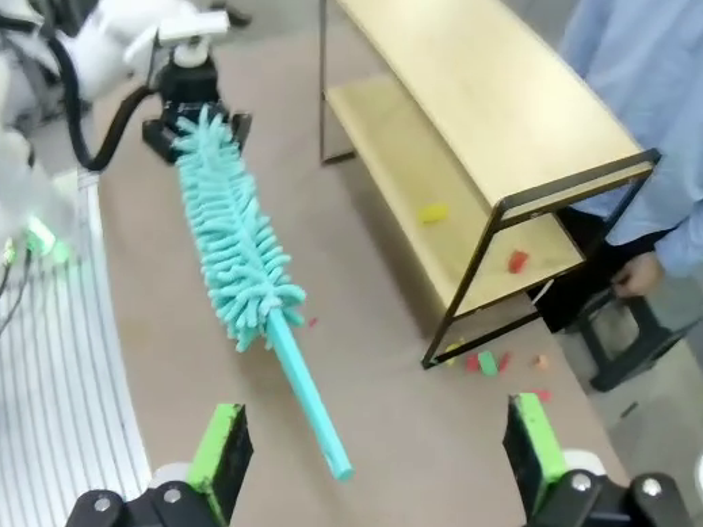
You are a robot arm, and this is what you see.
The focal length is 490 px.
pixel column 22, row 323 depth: 81.1 centimeters
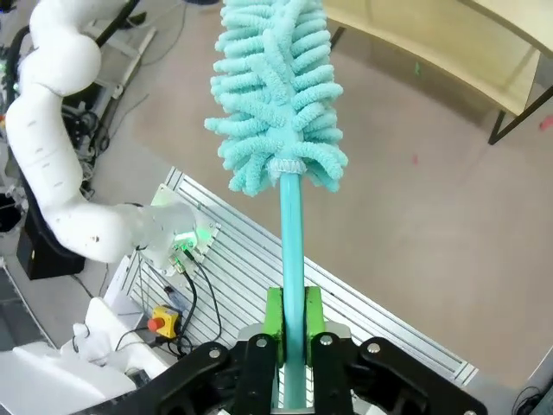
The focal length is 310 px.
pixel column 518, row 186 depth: 48.3 centimeters
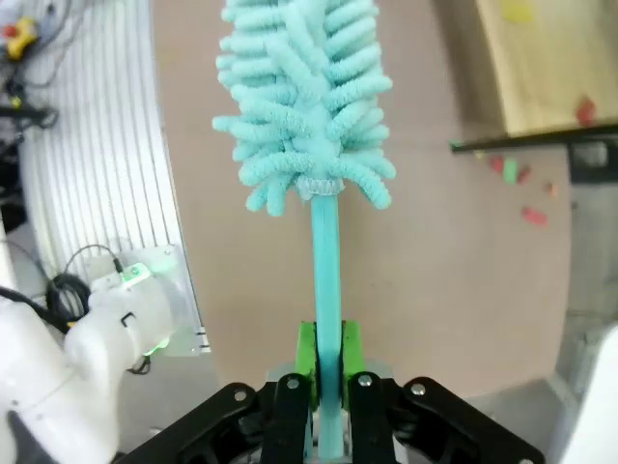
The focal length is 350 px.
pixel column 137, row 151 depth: 60.9 centimeters
